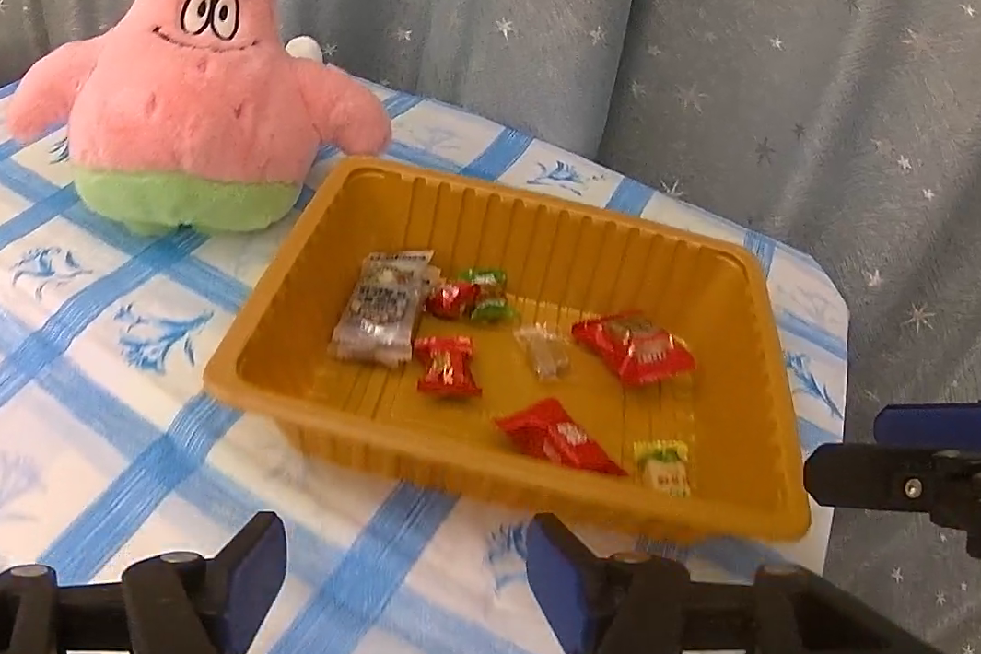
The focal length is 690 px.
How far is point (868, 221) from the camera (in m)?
0.515
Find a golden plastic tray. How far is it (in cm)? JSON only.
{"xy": [276, 365], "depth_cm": 33.0}
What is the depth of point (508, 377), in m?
0.390
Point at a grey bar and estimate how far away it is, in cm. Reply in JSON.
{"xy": [384, 306], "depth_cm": 38.5}
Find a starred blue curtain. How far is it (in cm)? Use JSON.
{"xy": [795, 5], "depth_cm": 46.5}
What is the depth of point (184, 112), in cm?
35.7
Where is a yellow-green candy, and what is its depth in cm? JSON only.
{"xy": [665, 466], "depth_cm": 34.1}
